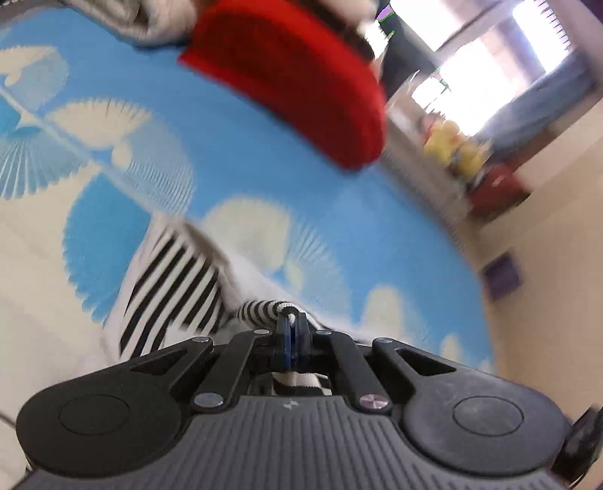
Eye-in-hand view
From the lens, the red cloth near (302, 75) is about 51.1 cm away.
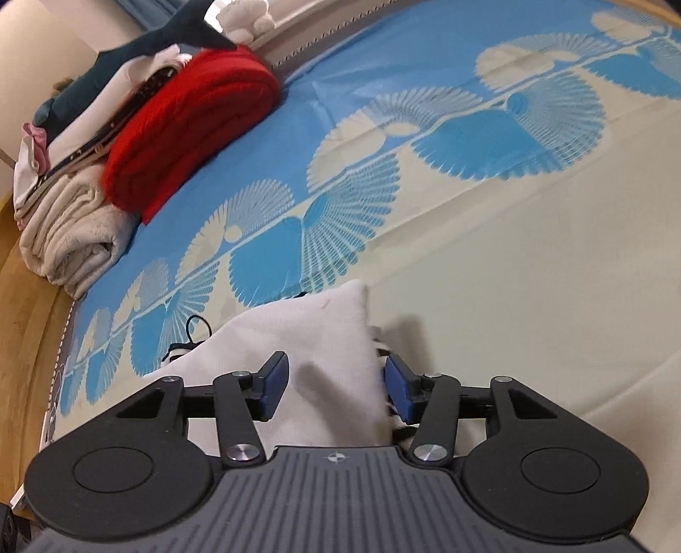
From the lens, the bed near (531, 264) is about 21.4 cm away.
